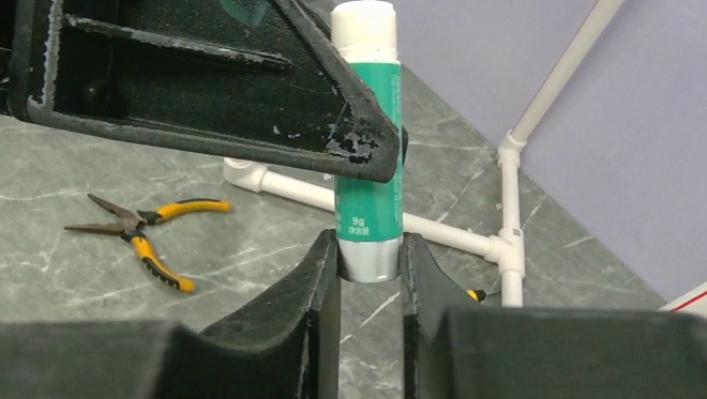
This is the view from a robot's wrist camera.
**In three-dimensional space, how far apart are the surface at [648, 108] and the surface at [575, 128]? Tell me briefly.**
Best guess: 0.101m.

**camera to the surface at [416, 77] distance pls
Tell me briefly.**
The camera is 0.789m from the surface at [416, 77].

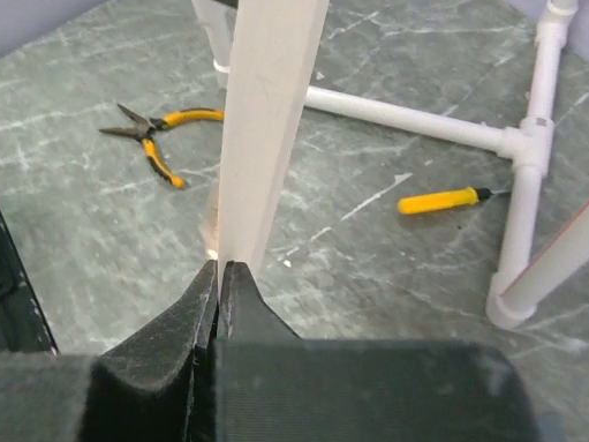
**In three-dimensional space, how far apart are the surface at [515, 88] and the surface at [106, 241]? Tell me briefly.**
Best guess: 0.523m.

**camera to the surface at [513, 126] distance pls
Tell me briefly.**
The camera is 0.604m from the surface at [513, 126].

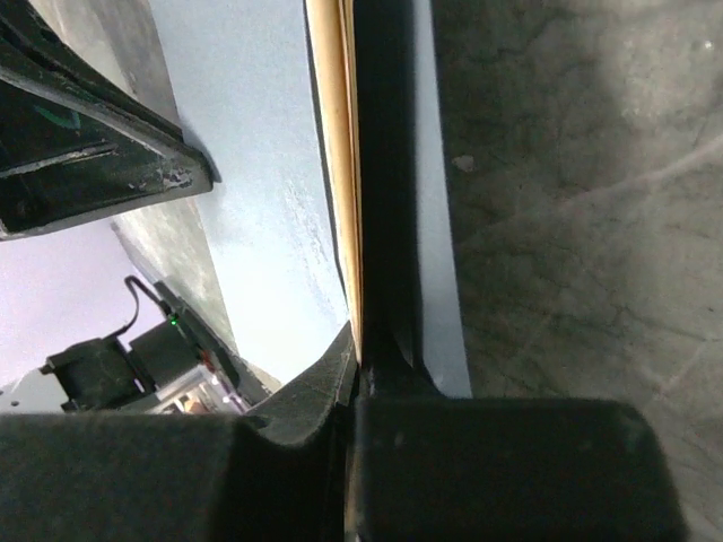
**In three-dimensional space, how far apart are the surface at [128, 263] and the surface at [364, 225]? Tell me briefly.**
Best guess: 0.780m.

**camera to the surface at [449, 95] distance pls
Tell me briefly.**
The camera is 0.080m from the surface at [449, 95].

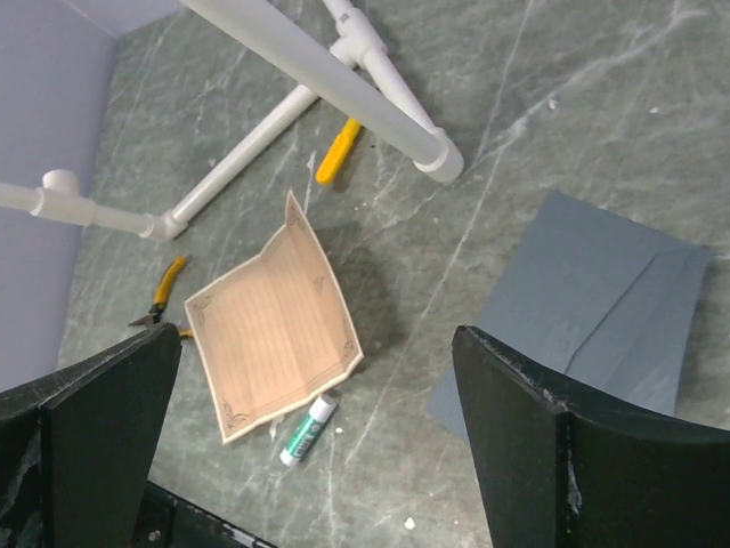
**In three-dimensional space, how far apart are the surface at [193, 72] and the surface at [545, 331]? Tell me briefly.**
Best guess: 0.625m.

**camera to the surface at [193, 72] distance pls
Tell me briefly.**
The camera is 0.730m from the surface at [193, 72].

